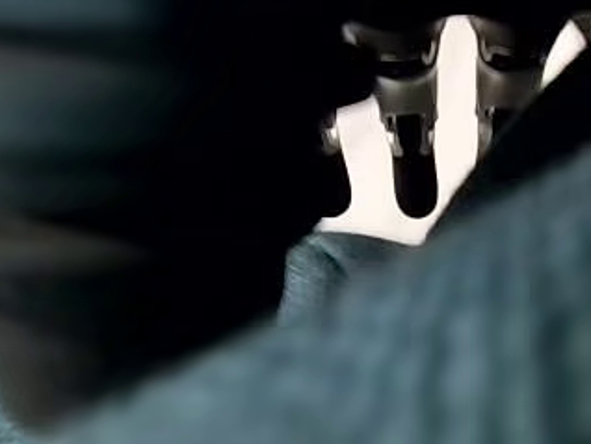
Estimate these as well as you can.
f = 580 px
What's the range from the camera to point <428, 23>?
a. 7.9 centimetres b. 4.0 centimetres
a. 7.9 centimetres
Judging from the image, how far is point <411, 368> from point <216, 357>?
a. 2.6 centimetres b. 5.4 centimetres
a. 2.6 centimetres
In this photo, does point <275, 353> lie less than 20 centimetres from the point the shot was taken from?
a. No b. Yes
b. Yes
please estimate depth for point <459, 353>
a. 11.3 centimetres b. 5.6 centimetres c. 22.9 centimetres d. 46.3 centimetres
b. 5.6 centimetres
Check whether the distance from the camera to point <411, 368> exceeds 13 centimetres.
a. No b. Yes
a. No
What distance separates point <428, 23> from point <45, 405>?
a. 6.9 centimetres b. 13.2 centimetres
a. 6.9 centimetres
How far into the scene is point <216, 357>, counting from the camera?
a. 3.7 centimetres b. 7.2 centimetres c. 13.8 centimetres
b. 7.2 centimetres
